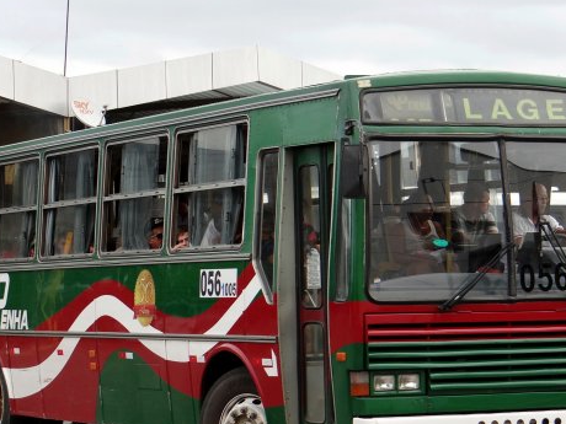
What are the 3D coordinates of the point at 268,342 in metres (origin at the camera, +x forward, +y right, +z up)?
(11.96, -0.10, -0.96)

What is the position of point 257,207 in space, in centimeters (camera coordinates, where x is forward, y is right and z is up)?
(1224, -19, 4)

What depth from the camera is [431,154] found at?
37.2ft

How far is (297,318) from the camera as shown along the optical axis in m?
11.9

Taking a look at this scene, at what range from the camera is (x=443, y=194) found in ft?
37.1

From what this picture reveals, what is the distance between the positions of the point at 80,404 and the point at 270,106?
435cm

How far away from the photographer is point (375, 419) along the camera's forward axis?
10.9 metres

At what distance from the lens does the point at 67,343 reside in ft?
50.7

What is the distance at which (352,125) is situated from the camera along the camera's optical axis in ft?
36.8

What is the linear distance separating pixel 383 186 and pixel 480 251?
2.70 feet

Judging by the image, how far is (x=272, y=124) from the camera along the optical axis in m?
12.2

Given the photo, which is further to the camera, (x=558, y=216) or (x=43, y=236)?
(x=43, y=236)

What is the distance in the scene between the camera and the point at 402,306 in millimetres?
11085

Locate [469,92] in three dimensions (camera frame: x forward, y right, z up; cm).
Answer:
(1168, 134, 86)

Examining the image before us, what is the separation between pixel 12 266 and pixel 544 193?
6.93 meters

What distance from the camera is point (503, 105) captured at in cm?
1173

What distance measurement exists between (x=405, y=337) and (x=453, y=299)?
42cm

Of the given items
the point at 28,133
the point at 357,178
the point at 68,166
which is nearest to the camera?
the point at 357,178

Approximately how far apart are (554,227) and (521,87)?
1.08 metres

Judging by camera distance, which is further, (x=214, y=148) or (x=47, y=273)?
(x=47, y=273)

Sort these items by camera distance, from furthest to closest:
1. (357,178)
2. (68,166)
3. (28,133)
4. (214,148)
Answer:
(28,133)
(68,166)
(214,148)
(357,178)

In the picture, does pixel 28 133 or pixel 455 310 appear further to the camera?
pixel 28 133

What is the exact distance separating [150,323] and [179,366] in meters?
0.64
